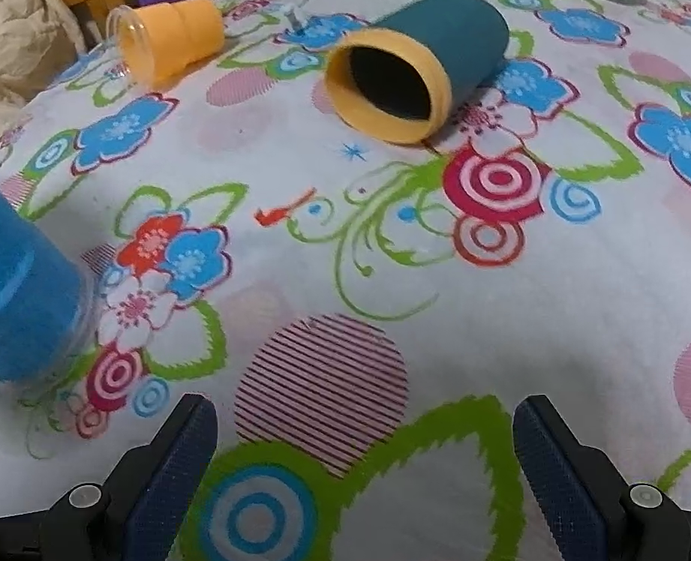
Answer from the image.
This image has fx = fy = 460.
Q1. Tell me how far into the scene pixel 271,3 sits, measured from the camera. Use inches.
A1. 16.3 inches

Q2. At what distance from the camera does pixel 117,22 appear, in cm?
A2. 29.6 centimetres

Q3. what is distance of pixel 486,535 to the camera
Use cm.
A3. 11.4 centimetres

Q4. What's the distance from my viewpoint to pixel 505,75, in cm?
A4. 25.8 centimetres

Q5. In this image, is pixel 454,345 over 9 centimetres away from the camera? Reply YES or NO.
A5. YES

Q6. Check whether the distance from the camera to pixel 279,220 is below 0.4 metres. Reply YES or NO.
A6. YES

